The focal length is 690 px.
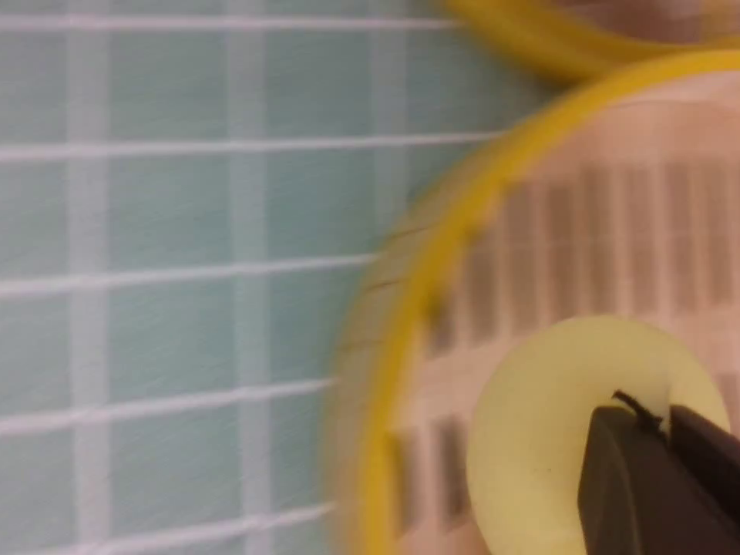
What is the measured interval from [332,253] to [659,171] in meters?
0.109

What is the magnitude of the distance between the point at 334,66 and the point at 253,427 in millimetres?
121

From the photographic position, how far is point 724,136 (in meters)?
0.226

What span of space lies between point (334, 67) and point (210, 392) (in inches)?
4.47

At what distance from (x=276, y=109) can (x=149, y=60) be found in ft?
0.135

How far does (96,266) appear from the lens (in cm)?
21.2

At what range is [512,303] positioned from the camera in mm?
223

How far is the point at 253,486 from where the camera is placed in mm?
217

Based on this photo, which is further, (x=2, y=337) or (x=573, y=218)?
(x=573, y=218)

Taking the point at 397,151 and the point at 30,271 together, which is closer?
the point at 30,271

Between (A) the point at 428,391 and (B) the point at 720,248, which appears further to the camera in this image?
(B) the point at 720,248

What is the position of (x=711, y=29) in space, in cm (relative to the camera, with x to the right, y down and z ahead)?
(12.0, -8.7, 24.8)

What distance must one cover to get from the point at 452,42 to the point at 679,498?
7.45 inches

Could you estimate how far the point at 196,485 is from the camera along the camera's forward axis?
214mm

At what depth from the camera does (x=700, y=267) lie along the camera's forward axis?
230 mm

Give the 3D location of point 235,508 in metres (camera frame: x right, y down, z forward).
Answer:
(-0.042, 0.072, 0.216)

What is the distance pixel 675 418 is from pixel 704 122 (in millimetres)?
148

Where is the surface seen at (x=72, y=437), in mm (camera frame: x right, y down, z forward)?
(-88, 47, 207)

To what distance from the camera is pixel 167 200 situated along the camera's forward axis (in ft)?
0.714

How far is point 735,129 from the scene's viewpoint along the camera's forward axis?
22.5cm

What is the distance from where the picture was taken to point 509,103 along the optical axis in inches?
9.67
